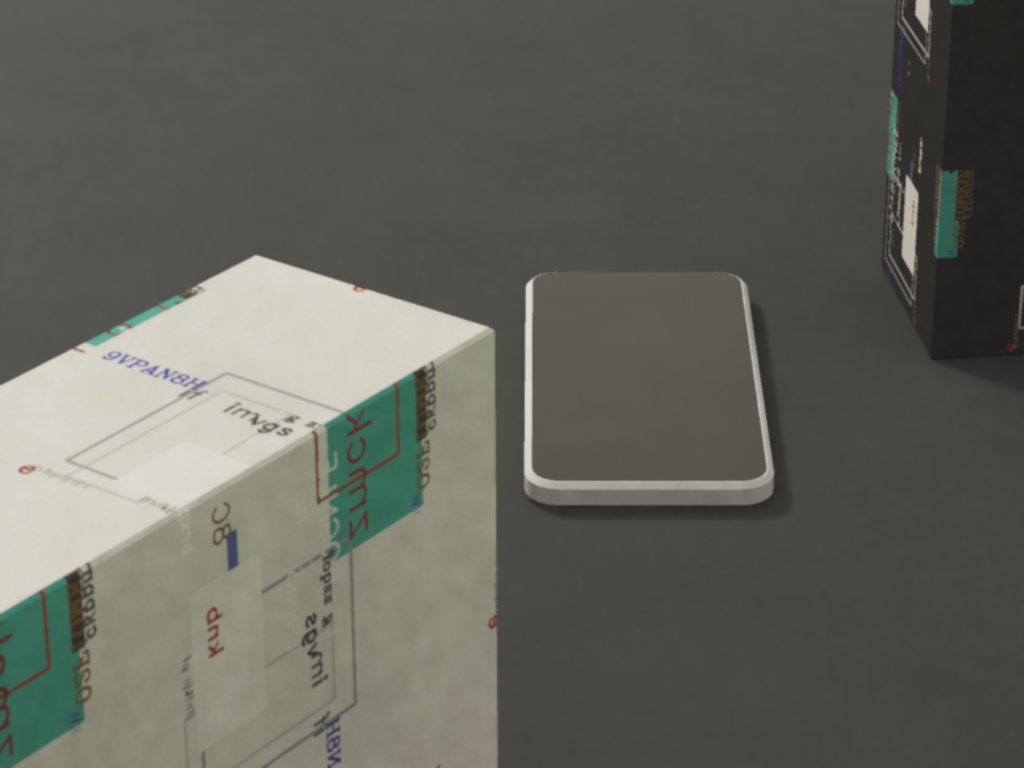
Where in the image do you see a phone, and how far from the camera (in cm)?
(643, 392), 91.5 cm

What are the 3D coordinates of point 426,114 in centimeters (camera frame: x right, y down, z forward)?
(-3.1, -9.8, 113.8)

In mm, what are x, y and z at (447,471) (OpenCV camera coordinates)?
(-12, 17, 604)

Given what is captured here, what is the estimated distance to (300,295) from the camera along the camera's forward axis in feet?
2.027

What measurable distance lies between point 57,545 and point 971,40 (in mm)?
452

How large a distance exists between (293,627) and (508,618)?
0.244 m

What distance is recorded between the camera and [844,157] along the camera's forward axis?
3.606 ft

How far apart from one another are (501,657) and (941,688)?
4.39 inches

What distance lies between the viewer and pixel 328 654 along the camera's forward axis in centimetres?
58.7

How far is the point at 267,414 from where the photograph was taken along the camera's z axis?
0.571m

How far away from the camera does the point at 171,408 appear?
0.573 metres

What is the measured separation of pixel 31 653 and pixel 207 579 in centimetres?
4.4

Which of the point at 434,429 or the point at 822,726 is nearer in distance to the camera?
the point at 434,429

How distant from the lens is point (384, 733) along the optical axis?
0.610m

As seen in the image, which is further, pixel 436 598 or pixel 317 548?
pixel 436 598

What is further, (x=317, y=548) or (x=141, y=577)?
(x=317, y=548)

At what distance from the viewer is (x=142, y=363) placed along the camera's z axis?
1.937ft

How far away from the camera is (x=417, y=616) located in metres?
0.609
